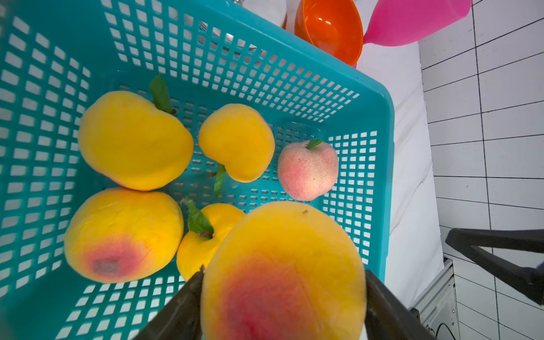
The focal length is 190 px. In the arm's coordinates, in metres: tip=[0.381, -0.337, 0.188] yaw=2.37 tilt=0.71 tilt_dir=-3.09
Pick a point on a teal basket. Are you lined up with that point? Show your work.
Teal basket: at (78, 50)
Where the gripper would land, going straight down: (278, 277)
Error right in the image ≈ -0.112 m
Error up in the image ≈ 0.142 m
Image right, in the arm's axes = (cos(yaw), sin(yaw)) = (cos(2.37), sin(2.37)) = (-0.717, 0.697)
Image up, in the arm's axes = (-sin(yaw), cos(yaw)) = (-0.697, -0.717)
Move = error right · image right + error up · image up = -0.112 · (-0.717, 0.697) + 0.142 · (-0.697, -0.717) = (-0.019, -0.180) m
Goal = tip + move = (0.381, -0.337) + (-0.019, -0.180) = (0.362, -0.517) m
Length of the move = √((-0.019)² + (-0.180)²) = 0.181 m
Lined up (within 0.02 m)? 0.181 ≥ 0.02, so no
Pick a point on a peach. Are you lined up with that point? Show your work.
Peach: at (284, 287)
Where the gripper would land, going straight down: (278, 277)
Error right in the image ≈ -0.015 m, after correcting for the viewing angle (in raw pixels, the point is right of the landing spot)
Error up in the image ≈ 0.014 m, after correcting for the viewing angle (in raw pixels, the point is below the landing spot)
Image right, in the arm's axes = (cos(yaw), sin(yaw)) = (cos(2.37), sin(2.37)) = (-0.717, 0.697)
Image up, in the arm's axes = (-sin(yaw), cos(yaw)) = (-0.697, -0.717)
Move = error right · image right + error up · image up = -0.015 · (-0.717, 0.697) + 0.014 · (-0.697, -0.717) = (0.001, -0.020) m
Goal = tip + move = (0.381, -0.337) + (0.001, -0.020) = (0.382, -0.357) m
Length of the move = √(0.001² + (-0.020)²) = 0.02002 m
Lined up (within 0.02 m)? 0.02002 ≥ 0.02, so no
